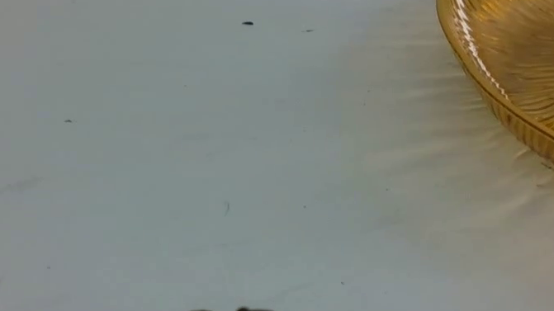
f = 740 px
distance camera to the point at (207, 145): 347 mm.
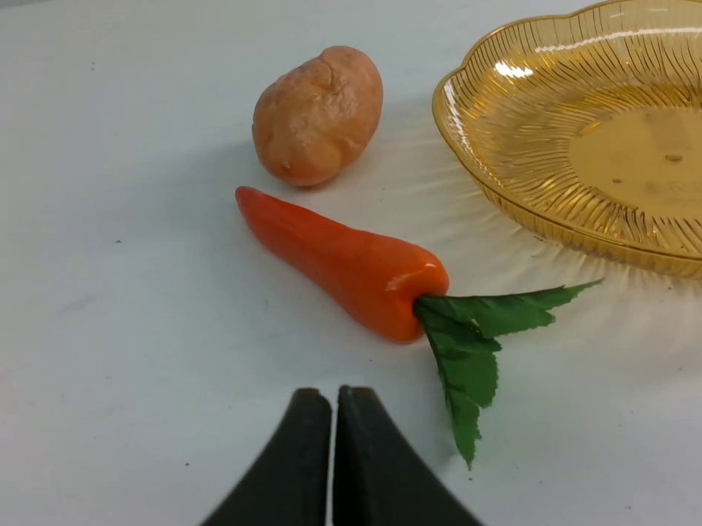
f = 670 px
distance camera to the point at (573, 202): 349 mm.
